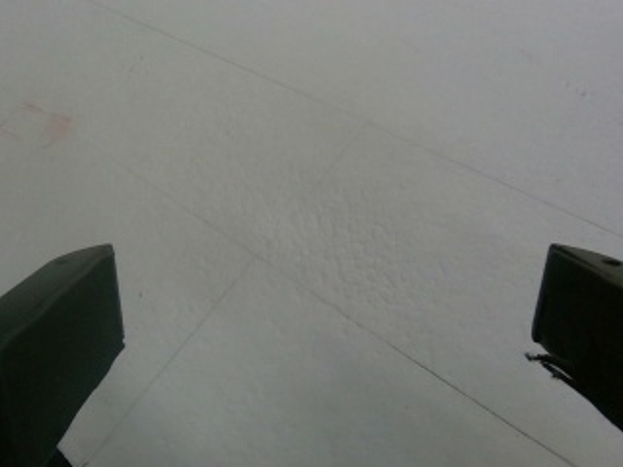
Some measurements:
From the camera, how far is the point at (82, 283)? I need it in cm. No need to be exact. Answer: Around 7cm.
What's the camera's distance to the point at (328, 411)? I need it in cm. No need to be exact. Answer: Around 16cm.
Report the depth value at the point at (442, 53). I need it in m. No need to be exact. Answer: Around 0.24m.
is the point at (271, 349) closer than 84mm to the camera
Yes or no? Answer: No.
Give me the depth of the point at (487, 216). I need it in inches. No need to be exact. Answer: Around 8in.
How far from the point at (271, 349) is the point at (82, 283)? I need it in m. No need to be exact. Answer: Around 0.11m.
